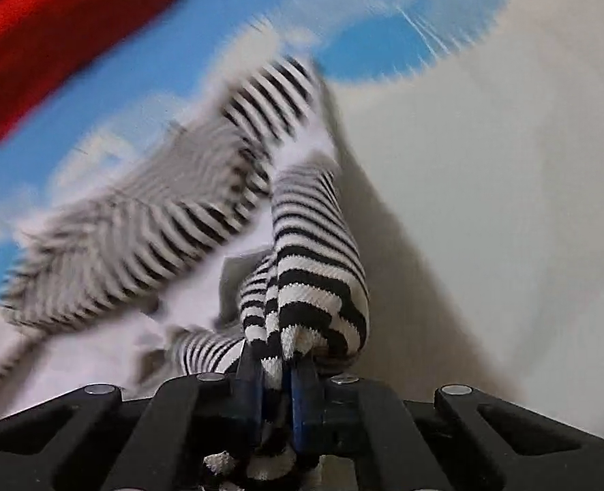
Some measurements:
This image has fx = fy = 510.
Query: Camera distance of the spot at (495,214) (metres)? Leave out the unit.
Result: 0.354
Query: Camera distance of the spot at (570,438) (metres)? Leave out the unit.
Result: 0.071
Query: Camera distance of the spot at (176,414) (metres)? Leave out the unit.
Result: 0.082
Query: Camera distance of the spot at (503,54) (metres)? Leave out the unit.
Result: 0.443
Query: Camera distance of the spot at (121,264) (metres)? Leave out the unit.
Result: 0.451
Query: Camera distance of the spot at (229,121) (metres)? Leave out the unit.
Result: 0.494
